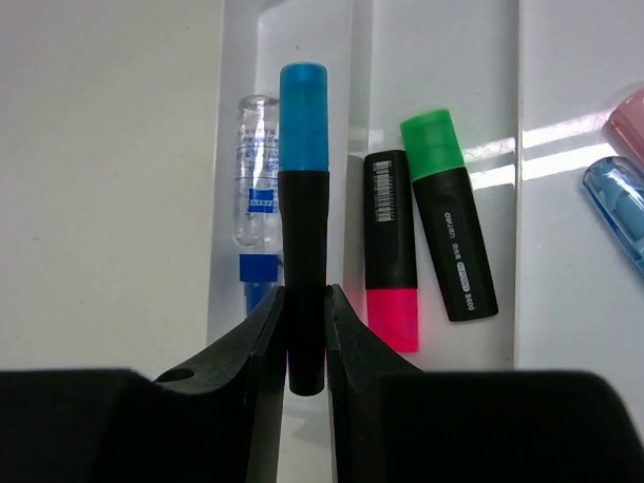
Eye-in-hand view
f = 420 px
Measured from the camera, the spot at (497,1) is 8 inches away.
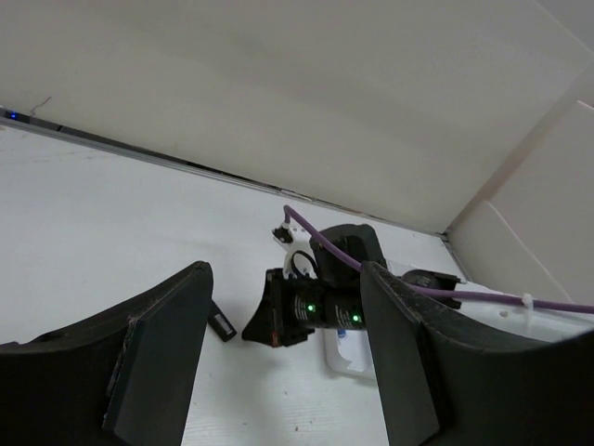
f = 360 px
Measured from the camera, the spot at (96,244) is 21 inches away.
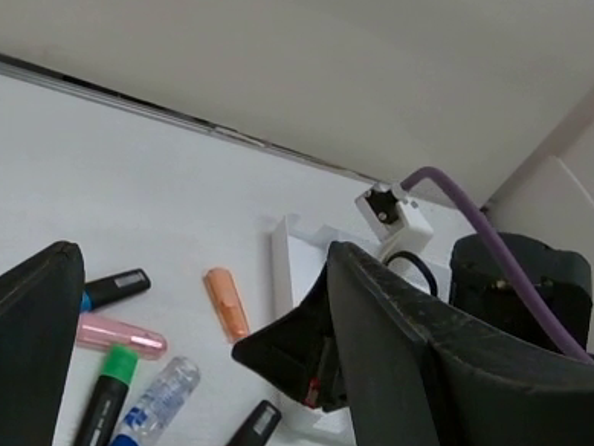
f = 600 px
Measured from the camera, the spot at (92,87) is 30 inches away.
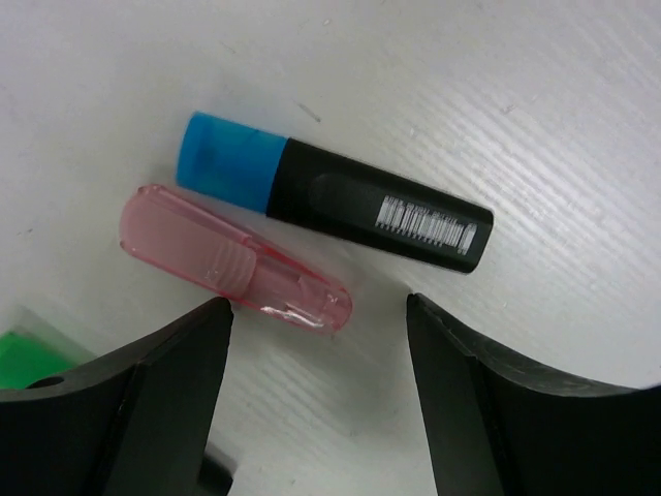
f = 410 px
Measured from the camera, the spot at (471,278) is 6 inches away.
